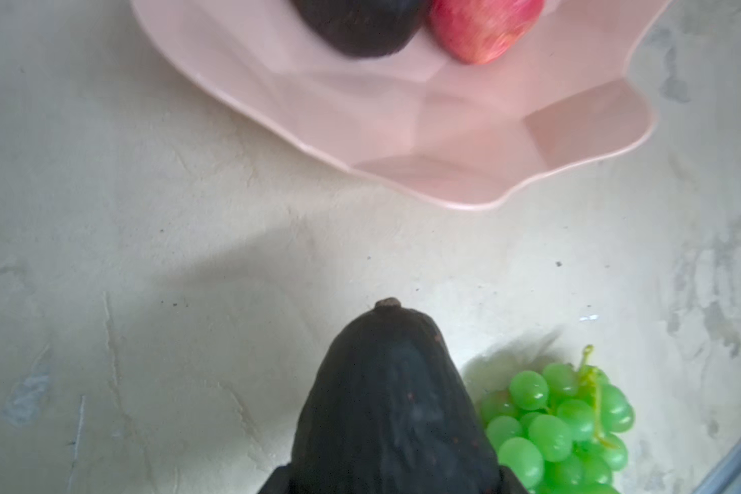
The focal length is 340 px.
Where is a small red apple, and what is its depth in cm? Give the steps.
Pixel: (478, 28)
Edges: (433, 31), (526, 31)
Size in the image = 526 − 433 = 93 px
True size ≈ 4.6 cm
Distance = focal length × true size / size in the image = 340 × 4.6 / 93 = 16.8 cm
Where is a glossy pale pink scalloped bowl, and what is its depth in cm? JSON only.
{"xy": [451, 131], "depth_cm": 17.0}
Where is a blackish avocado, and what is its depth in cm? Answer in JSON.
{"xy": [367, 28], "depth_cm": 14.6}
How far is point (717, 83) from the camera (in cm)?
27.8
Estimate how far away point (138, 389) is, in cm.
14.2
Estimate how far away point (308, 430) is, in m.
0.086
